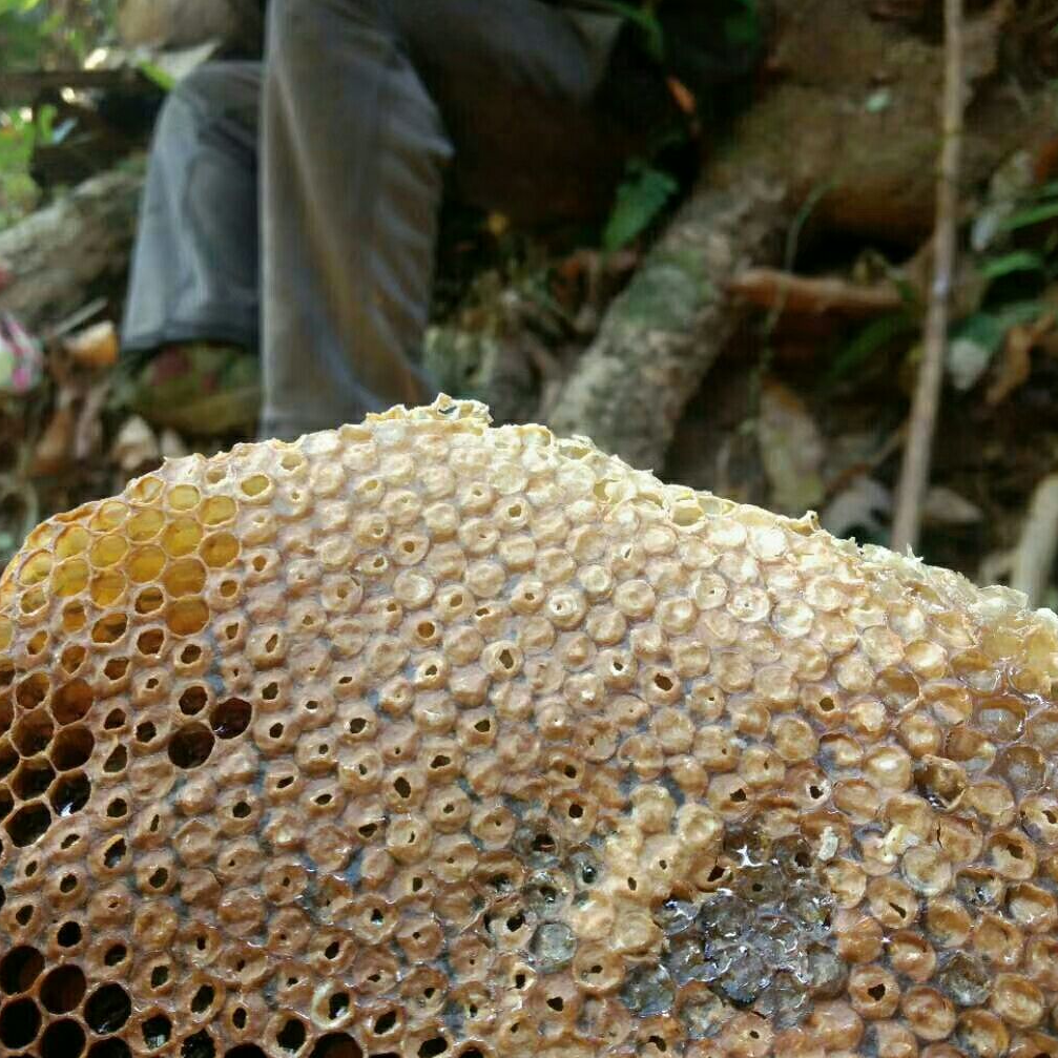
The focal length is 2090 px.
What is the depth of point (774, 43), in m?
2.934
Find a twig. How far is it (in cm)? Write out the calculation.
Position in the image: (814, 294)
Endpoints: (731, 285), (903, 303)
Apparent span = sqrt((903 - 731)**2 + (303 - 285)**2) = 173 px
Real span ~ 23.9 cm
Distance = focal length * real span / apparent span = 2090 * 23.9 / 173 = 288.7 cm
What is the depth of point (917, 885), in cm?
156.1
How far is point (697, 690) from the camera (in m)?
1.592
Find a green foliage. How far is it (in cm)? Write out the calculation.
Position in the image: (638, 203)
Endpoints: (605, 250), (660, 170)
Apparent span = sqrt((660 - 605)**2 + (250 - 170)**2) = 97 px
Real span ~ 13.8 cm
Distance = focal length * real span / apparent span = 2090 * 13.8 / 97 = 297.3 cm
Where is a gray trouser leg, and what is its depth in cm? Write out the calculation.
Position in the image: (199, 215)
Endpoints: (184, 339), (220, 61)
Apparent span = sqrt((220 - 184)**2 + (339 - 61)**2) = 280 px
Real span ~ 39.7 cm
Distance = focal length * real span / apparent span = 2090 * 39.7 / 280 = 296.3 cm
